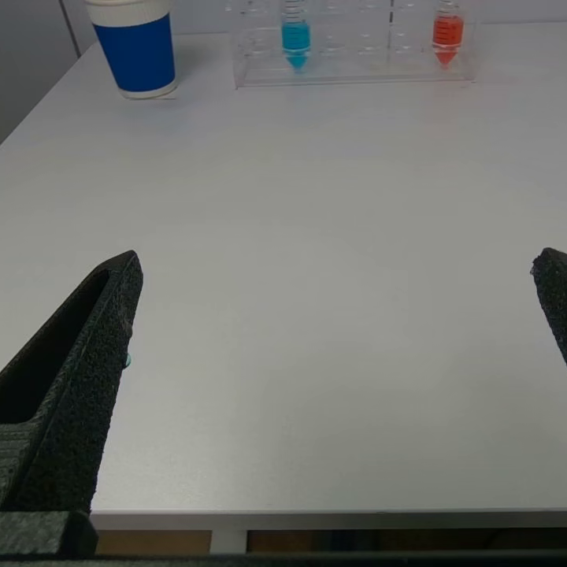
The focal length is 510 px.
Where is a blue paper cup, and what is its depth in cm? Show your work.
Location: (134, 69)
Endpoints: (103, 50), (171, 45)
Size in the image = √((171 − 103)² + (50 − 45)²) = 68 px
Physical size ≈ 6.3 cm
Depth = focal length × physical size ÷ size in the image = 510 × 6.3 ÷ 68 = 47.2 cm
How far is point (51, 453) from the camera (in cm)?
7.5
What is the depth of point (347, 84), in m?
0.500
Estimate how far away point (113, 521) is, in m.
0.215
